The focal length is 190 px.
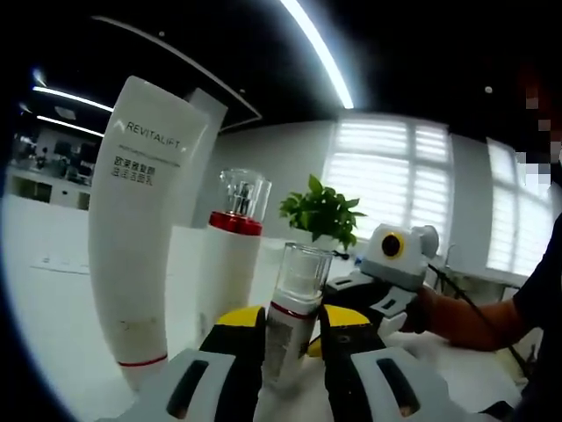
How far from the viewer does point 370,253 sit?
210mm

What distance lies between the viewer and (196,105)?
7.040 ft

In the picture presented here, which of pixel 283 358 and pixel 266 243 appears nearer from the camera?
pixel 283 358

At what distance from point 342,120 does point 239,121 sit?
1.999 m

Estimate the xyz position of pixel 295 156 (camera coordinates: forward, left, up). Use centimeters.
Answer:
(275.2, -8.5, 98.9)

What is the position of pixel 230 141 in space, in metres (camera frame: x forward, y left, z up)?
(3.578, 1.265, 1.708)

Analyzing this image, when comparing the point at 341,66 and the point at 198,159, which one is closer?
the point at 341,66

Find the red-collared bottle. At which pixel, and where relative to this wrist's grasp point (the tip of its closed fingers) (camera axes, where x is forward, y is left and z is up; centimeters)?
(230,264), offset (1.1, 4.3, 1.8)

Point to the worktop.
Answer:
(53,325)

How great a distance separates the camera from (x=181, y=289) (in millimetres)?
237

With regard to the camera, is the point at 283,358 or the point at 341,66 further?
the point at 341,66

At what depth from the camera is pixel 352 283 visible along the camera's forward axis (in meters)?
0.186

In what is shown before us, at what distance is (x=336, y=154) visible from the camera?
245.8cm

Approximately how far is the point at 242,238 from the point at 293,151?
286.5 cm

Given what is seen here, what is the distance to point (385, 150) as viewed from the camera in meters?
2.139

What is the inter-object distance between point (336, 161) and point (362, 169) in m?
0.381

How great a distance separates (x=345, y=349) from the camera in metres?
0.062

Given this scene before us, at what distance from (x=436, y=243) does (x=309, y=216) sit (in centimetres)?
56.3

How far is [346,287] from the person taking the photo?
17.7cm

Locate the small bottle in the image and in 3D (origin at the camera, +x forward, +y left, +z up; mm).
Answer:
(293, 309), at (102, -2, -52)

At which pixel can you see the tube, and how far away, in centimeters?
(139, 229), 6.7 centimeters
